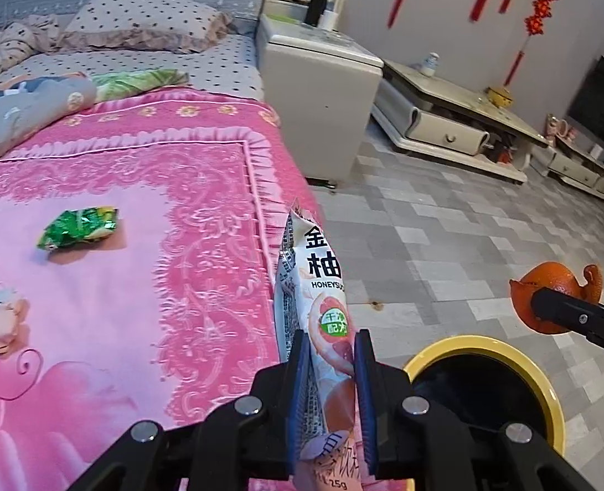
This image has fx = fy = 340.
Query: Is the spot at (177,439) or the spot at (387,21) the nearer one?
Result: The spot at (177,439)
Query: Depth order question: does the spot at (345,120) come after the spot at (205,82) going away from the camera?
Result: Yes
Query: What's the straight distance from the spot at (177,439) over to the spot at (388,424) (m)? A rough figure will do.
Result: 0.05 m
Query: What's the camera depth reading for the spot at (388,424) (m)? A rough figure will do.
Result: 0.07 m
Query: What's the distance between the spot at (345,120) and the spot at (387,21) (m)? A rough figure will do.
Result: 1.36 m
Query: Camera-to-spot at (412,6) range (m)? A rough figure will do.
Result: 1.89 m
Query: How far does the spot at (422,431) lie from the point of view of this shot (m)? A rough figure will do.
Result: 0.06 m
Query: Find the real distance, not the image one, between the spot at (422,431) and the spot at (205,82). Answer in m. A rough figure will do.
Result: 1.08 m
